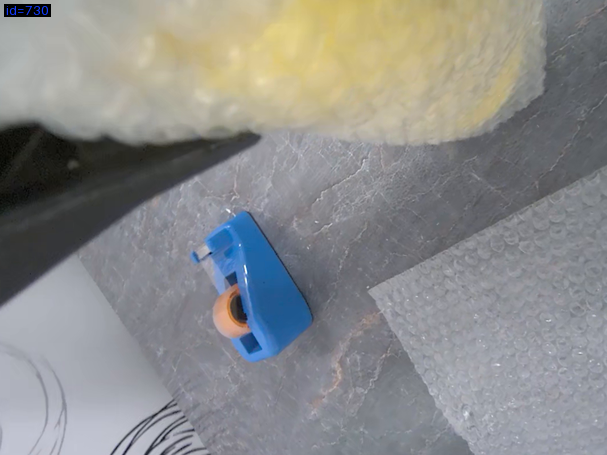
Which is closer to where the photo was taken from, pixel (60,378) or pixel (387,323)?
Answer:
Pixel (387,323)
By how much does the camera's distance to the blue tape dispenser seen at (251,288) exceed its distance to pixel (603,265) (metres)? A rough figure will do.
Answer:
0.15 m
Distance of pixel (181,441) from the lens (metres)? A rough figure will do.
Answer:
0.67 m
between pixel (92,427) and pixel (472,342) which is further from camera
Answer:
Pixel (92,427)
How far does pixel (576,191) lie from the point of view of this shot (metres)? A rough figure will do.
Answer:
0.19 m
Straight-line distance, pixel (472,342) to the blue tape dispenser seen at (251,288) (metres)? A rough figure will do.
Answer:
0.18 m
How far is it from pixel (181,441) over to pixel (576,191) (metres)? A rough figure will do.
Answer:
0.67 m
